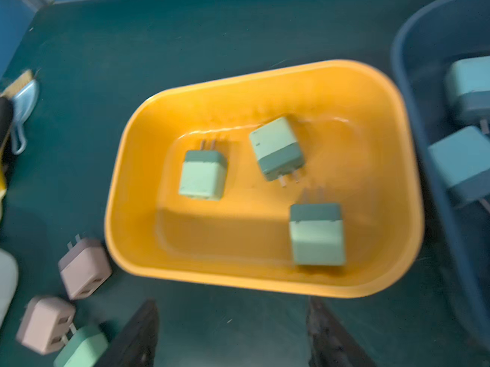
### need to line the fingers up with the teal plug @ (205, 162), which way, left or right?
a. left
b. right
a

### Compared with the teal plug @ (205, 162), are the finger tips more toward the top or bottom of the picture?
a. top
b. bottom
b

